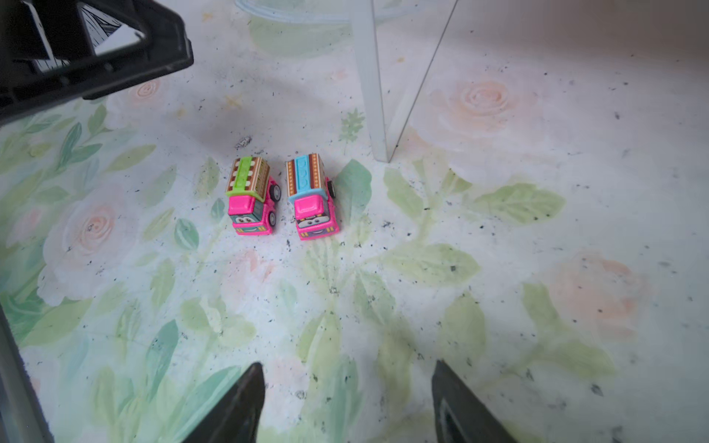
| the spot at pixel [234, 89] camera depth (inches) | 10.7 |
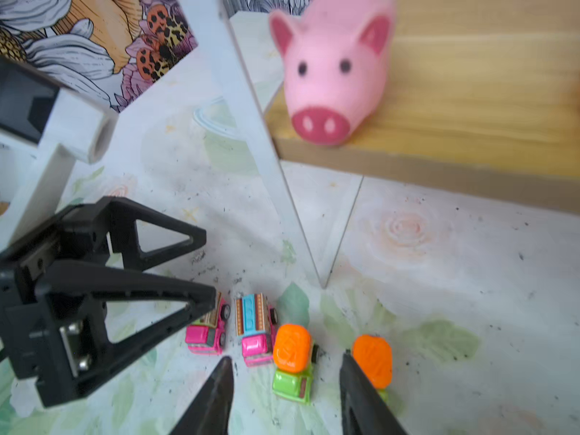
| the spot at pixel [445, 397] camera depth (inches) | 6.5 |
